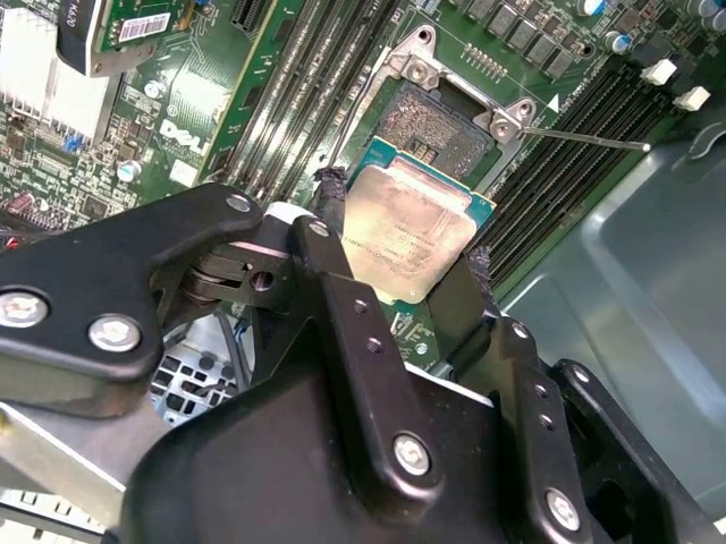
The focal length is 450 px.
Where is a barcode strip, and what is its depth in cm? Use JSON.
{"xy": [149, 24], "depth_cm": 15.1}
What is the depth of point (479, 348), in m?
0.12
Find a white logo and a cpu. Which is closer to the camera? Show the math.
White logo: at (182, 133), depth ~ 21.6 cm
Cpu: at (411, 232), depth ~ 14.3 cm
Depths: 14.3 < 21.6
Answer: cpu
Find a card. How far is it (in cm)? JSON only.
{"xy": [120, 43], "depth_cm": 14.1}
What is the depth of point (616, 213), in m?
0.22
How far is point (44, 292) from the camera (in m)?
0.06
